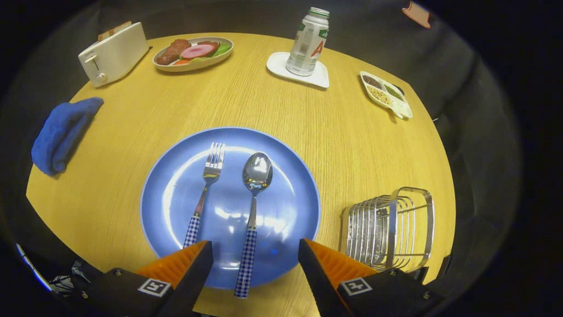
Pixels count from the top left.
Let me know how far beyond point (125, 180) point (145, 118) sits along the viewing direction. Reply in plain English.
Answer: The front-to-back separation from point (125, 180) back to point (145, 118) is 6.0 centimetres.
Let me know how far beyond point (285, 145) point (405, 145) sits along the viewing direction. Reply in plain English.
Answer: The front-to-back separation from point (285, 145) back to point (405, 145) is 10.5 centimetres.
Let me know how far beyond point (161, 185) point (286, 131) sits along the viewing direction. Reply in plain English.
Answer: The front-to-back separation from point (161, 185) back to point (286, 131) is 10.1 centimetres.
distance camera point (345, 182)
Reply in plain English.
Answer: The photo places point (345, 182) at a depth of 25.2 centimetres.
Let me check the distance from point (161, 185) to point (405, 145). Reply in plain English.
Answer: The segment joining point (161, 185) and point (405, 145) has a length of 45.7 centimetres.
